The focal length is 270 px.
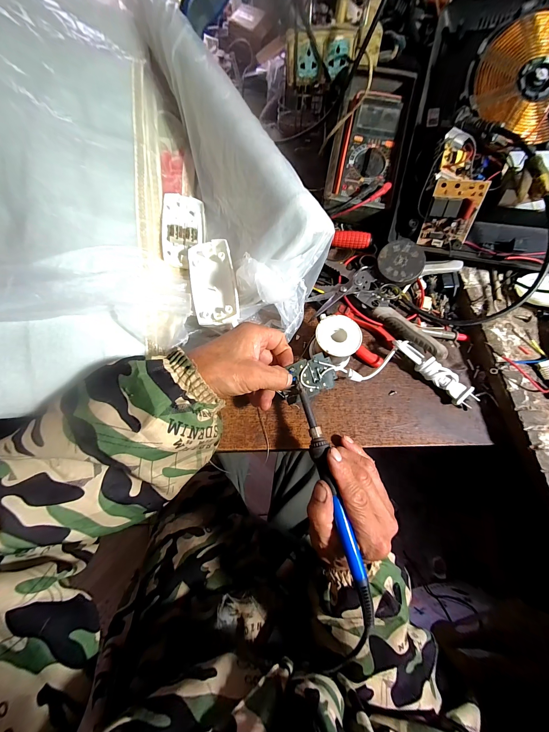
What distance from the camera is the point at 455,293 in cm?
37.0

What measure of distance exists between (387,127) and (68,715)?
0.748 meters

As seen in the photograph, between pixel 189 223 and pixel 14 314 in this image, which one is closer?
pixel 14 314

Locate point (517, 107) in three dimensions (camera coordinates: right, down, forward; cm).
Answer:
(31.0, -33.0, 34.3)

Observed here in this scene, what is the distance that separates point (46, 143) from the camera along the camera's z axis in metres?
0.296

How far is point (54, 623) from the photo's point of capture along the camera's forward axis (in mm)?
243

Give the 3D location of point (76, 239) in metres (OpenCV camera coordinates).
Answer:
(-0.212, -0.136, 0.288)

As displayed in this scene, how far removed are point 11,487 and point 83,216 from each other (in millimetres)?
276

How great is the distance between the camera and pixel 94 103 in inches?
13.25

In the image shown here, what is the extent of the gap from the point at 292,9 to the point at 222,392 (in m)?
0.568

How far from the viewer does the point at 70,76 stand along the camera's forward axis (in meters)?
0.330

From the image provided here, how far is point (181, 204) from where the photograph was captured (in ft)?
1.223

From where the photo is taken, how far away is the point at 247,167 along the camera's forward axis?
303 mm

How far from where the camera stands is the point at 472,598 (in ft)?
2.513

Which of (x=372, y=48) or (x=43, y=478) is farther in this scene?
(x=372, y=48)

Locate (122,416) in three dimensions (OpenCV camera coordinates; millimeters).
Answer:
(-126, 42, 223)

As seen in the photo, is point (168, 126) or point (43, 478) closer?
point (43, 478)

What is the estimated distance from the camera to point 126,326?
0.286 m

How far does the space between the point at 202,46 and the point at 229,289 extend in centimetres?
30.2

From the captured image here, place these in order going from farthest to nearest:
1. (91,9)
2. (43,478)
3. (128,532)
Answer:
(128,532), (91,9), (43,478)

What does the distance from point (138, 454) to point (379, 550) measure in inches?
8.76

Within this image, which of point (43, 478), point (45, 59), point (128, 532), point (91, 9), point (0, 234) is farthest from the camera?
point (128, 532)

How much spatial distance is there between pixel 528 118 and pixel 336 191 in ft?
0.805
